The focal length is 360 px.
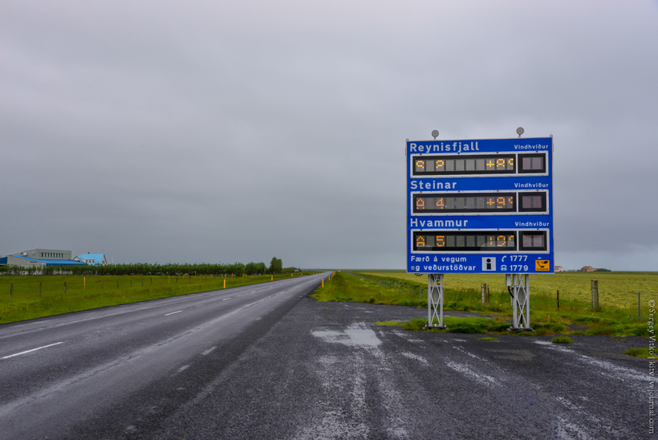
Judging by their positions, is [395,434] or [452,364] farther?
[452,364]

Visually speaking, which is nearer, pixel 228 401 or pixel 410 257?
pixel 228 401

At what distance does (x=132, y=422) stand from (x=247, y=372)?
9.00 feet

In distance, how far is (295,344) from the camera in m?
10.5

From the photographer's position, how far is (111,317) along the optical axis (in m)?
16.2

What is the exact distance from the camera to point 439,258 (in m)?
12.9

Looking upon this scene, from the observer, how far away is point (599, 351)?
10148 millimetres

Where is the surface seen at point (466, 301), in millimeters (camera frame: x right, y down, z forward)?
(9263, 5482, 24188)

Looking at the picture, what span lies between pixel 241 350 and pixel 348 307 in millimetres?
12567

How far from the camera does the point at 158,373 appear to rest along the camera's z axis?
717 centimetres

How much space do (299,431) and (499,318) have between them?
46.3 ft

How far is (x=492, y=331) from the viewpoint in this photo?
13.4 meters

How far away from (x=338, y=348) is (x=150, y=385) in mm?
5017

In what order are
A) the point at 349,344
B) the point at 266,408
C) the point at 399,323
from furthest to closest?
the point at 399,323 > the point at 349,344 > the point at 266,408

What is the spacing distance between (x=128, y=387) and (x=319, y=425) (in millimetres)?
3711

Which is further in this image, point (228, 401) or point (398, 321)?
point (398, 321)

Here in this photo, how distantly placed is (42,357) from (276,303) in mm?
15617

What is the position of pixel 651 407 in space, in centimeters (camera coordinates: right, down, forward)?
(514, 298, 572)

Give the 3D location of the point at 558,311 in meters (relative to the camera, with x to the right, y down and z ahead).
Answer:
(12.04, 4.77, 18.81)

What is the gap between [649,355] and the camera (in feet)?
30.9

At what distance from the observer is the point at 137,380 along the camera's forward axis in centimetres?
673

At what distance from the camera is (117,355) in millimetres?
8766

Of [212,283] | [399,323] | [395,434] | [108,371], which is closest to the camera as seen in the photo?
[395,434]
